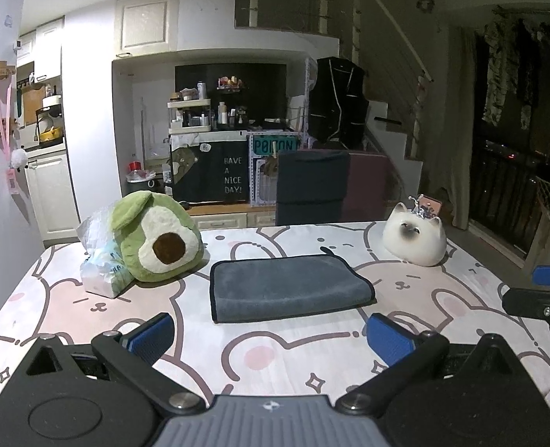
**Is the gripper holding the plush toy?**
No, it isn't.

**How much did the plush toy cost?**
The photo can't tell me what the plush toy cost.

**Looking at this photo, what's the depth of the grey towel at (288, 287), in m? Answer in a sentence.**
The scene depth at the grey towel at (288, 287) is 0.55 m.

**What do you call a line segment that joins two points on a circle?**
A line segment joining two points on a circle is called a chord.

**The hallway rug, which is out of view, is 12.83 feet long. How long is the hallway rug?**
12.83 feet

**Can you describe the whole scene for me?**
A table with a white, pink and black patterned cover holds a dark gray mat, a plush toy, a clear package and a white cat-shaped object. Behind it is a home interior with white cabinets, shelves of small items and dark furniture. Black gripper fingers with blue pads reach in from the bottom of the view.

